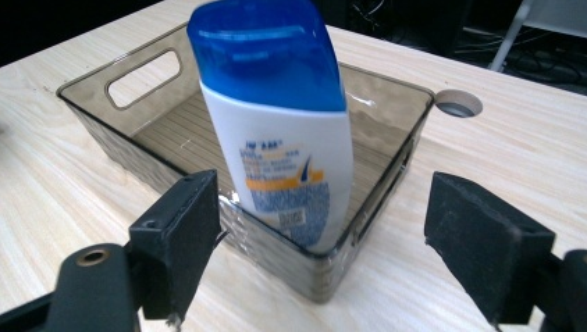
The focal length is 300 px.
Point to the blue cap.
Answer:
[271, 65]

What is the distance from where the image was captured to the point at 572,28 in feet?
3.707

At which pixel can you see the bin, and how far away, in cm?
(124, 147), 22.1 cm

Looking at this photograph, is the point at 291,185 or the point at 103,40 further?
the point at 103,40

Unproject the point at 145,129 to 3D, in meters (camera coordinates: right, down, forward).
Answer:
(-0.157, -0.038, 0.319)

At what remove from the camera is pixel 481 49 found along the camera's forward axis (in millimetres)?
1505

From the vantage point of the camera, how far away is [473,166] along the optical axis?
10.52 inches

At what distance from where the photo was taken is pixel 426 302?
0.645ft

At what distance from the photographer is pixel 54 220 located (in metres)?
0.255

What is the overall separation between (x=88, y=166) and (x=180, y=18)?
32.2 centimetres

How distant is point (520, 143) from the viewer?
280mm

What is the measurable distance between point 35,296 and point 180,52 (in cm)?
24.6

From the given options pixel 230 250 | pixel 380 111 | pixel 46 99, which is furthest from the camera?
pixel 46 99

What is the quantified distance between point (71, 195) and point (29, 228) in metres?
0.039

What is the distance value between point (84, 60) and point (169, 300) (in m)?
0.492

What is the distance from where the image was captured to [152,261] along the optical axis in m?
0.064

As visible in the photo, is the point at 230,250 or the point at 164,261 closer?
the point at 164,261

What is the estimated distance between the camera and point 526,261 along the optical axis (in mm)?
63

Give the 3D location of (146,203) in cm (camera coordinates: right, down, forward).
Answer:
(-12.7, 3.3, 26.1)
